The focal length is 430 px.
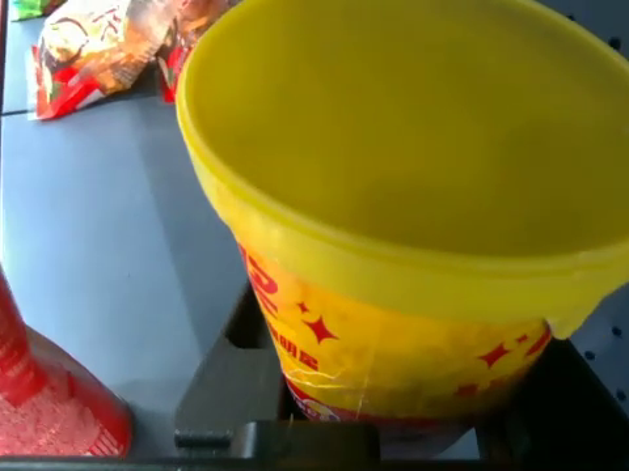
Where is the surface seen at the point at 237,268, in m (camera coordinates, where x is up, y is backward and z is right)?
(-0.025, -0.329, -0.057)

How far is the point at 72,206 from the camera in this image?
366mm

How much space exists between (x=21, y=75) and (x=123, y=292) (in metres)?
0.353

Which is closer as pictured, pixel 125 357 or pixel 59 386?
pixel 59 386

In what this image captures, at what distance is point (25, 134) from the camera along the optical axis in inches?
16.88

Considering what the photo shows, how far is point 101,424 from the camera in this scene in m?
0.217

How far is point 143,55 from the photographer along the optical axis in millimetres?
455

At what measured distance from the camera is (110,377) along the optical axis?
268 millimetres

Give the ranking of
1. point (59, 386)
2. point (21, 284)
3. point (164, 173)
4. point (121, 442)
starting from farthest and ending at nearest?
point (164, 173) > point (21, 284) > point (121, 442) > point (59, 386)

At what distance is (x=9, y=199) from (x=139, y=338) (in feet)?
0.600

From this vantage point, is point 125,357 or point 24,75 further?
point 24,75

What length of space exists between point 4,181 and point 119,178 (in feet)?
0.295

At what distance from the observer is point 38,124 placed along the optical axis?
44.1 centimetres

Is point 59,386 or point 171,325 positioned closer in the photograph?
point 59,386

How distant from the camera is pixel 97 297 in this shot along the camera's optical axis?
0.305m

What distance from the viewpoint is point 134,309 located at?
0.301 m

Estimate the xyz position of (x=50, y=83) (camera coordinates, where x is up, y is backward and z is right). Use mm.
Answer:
(153, -449, -264)

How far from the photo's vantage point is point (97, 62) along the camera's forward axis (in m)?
0.455

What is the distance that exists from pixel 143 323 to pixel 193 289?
39 millimetres

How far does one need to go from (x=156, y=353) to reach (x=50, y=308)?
8.2 cm

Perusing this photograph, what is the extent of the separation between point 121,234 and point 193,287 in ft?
0.263

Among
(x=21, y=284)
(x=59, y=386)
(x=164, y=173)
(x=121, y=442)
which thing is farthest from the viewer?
(x=164, y=173)

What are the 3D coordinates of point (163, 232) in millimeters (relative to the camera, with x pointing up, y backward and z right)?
(3, -351, -119)
